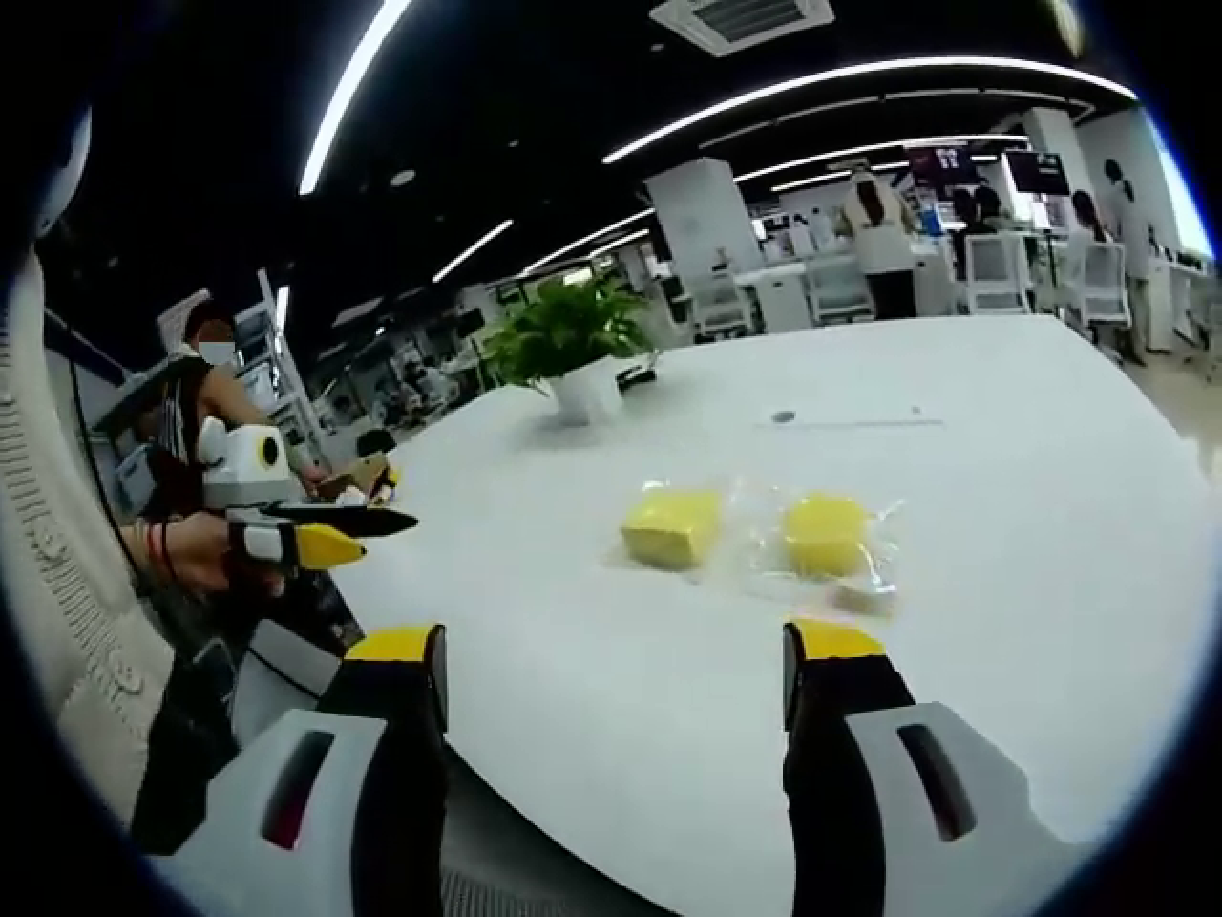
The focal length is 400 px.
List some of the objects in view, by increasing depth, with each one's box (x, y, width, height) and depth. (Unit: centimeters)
1. yellow sponge: [783, 493, 86, 84]; 29.2 cm
2. yellow sponge: [621, 487, 99, 82]; 38.3 cm
3. green potted plant: [487, 277, 166, 147]; 75.9 cm
4. white office chair: [806, 256, 68, 71]; 256.6 cm
5. white office chair: [687, 273, 65, 61]; 333.1 cm
6. black monitor: [454, 309, 31, 29]; 555.4 cm

